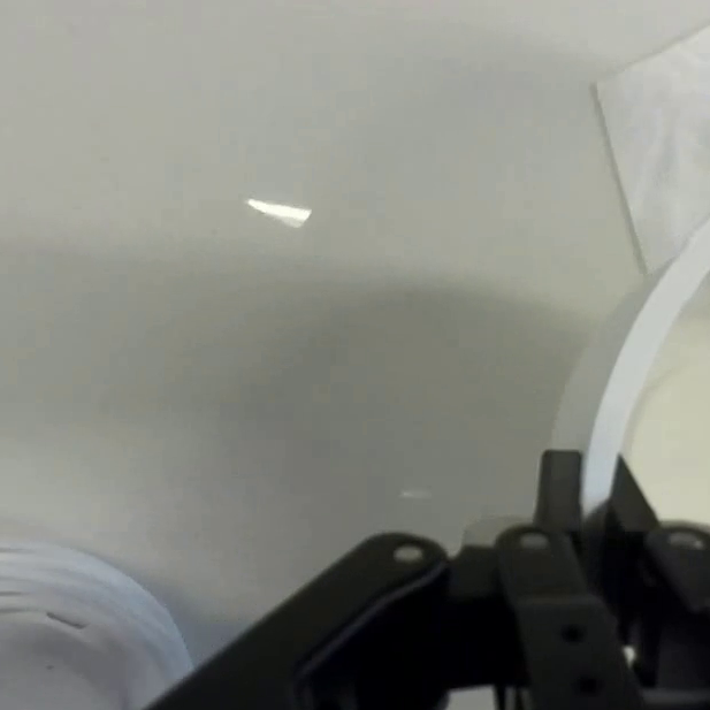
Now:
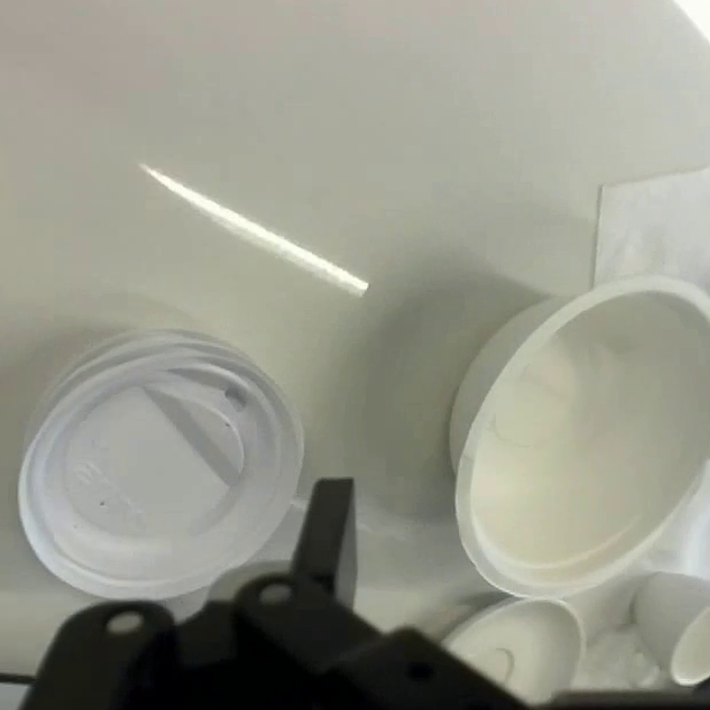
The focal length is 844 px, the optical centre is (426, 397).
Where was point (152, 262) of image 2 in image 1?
out of view
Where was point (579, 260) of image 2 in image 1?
[596, 212]
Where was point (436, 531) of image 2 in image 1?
hidden
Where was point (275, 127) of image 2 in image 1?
out of view
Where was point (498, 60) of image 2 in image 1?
out of view
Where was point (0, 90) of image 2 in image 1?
out of view
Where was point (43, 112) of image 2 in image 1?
out of view
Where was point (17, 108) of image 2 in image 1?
out of view
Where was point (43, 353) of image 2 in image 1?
out of view
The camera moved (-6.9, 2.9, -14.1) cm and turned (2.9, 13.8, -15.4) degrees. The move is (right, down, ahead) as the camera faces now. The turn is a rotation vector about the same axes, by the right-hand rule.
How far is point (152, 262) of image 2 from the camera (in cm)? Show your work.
Same point in image 1: out of view, so can't triangulate
Depth by eye ≈ 28.5 cm
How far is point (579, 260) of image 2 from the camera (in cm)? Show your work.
Same point in image 1: (596, 212)
Lens distortion: small
With the camera's turn undone = (596, 212) rotated by (-2.9, -13.8, 15.4) degrees = (428, 283)
Shift in x = 428 - 579 = -151 px
Pixels from centre = 428 - 426 = 2 px
Depth = (focal length · move right - pixels from centre · move ahead) / shift = (844 · (-6.9) - 2 · (-14.1)) / (-151) = (-5823.6 - (-28.2)) / (-151) = -5795.4 / (-151) = 38.4 cm
